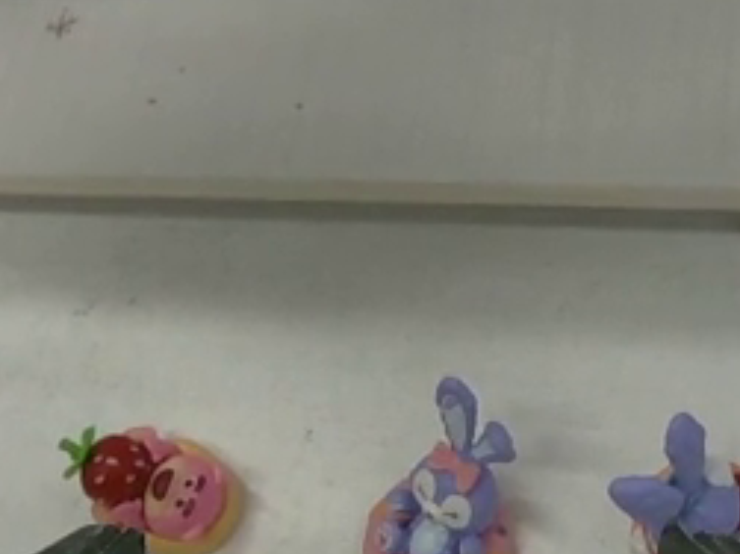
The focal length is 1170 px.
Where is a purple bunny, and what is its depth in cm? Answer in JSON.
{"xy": [446, 505], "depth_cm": 45.4}
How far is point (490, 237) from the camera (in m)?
0.550
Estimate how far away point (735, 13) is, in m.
0.494
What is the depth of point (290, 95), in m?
0.528
